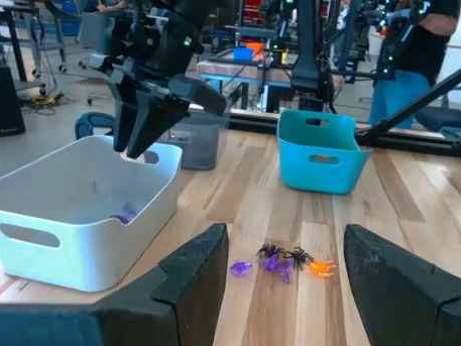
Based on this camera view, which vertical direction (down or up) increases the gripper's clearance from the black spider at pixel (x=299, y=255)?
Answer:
up
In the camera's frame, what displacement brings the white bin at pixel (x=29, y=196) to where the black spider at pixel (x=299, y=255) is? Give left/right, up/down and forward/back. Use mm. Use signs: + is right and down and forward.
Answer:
291, 69, 27
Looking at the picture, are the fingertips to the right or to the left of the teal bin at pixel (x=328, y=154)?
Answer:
left
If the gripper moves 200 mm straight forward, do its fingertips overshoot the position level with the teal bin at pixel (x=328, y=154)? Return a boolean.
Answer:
false
